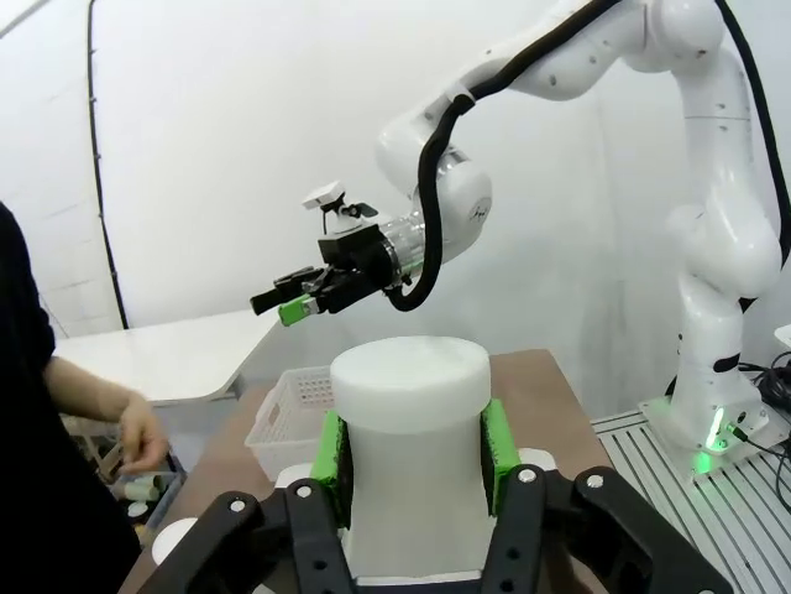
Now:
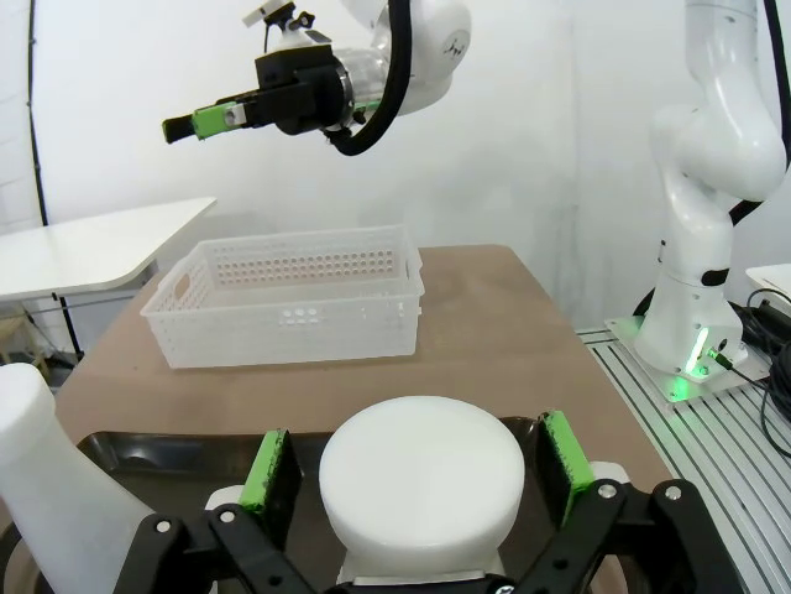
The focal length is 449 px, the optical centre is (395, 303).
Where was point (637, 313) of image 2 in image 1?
[668, 393]
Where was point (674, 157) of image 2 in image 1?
[683, 260]
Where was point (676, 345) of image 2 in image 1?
[696, 425]
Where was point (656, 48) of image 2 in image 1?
[678, 117]
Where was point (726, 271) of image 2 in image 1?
[736, 356]
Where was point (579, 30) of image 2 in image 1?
[603, 114]
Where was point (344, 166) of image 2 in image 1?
hidden
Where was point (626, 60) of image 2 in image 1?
[650, 134]
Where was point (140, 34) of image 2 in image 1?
[200, 152]
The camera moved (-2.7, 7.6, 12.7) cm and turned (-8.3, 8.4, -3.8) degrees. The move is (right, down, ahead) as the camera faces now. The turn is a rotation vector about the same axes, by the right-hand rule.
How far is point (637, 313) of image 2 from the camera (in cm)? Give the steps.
Match in image 1: (668, 393)
Lens distortion: too large to triangulate
Depth: about 77.3 cm
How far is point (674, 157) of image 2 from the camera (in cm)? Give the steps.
Match in image 1: (683, 260)
Lens distortion: too large to triangulate
Depth: about 54.1 cm
